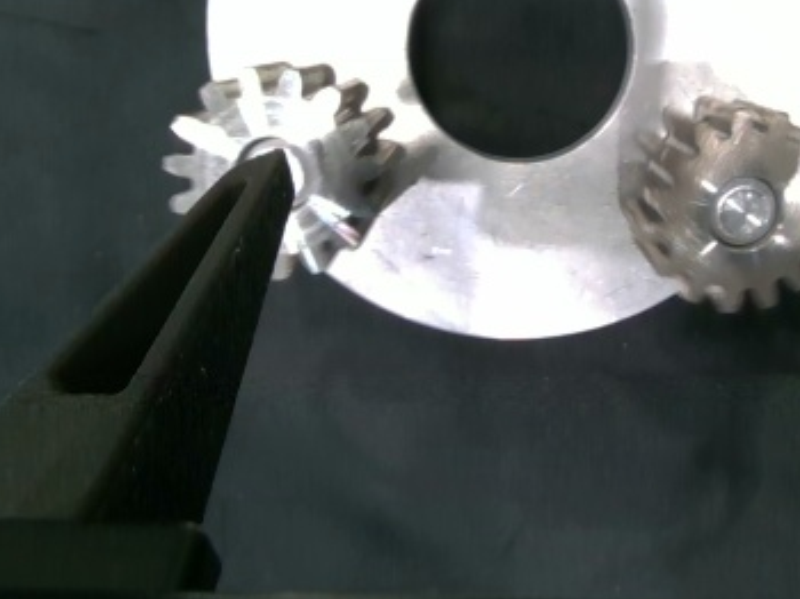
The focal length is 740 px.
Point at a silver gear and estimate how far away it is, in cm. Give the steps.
Pixel: (280, 106)
Edge pixels: (203, 104), (373, 216)
Size in pixels = √((373 - 203)² + (216 - 104)²) = 204 px
Actual size ≈ 3.7 cm
Distance from the camera = focal length × actual size / size in pixels = 740 × 3.7 / 204 = 13.4 cm
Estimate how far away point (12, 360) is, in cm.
18.8
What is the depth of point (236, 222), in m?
0.106
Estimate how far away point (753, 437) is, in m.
0.202
